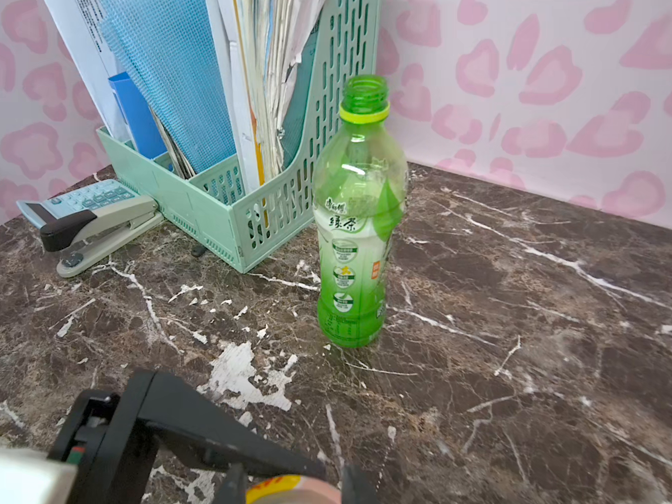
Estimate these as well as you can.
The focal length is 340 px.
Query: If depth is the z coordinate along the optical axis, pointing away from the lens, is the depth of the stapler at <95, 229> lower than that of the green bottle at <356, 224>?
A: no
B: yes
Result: A
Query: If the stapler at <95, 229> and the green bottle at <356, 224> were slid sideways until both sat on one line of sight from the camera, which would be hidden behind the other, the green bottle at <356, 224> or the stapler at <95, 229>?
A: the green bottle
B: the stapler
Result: B
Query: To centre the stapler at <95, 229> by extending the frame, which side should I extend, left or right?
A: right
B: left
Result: B
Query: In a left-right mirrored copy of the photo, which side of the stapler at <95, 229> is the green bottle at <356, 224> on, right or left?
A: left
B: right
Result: A
